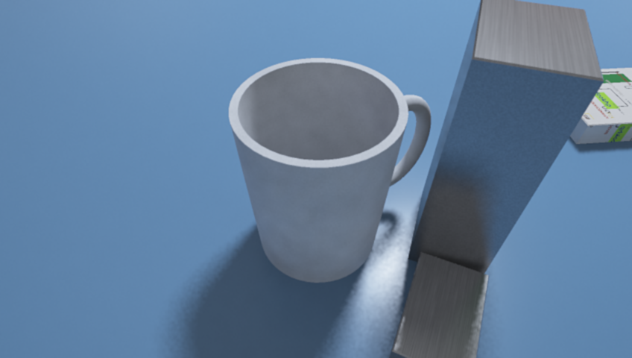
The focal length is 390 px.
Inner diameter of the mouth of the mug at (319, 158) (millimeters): 85
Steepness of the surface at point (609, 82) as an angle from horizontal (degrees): 0
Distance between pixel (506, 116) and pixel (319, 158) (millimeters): 143
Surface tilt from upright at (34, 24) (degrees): 90
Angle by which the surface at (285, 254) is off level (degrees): 87
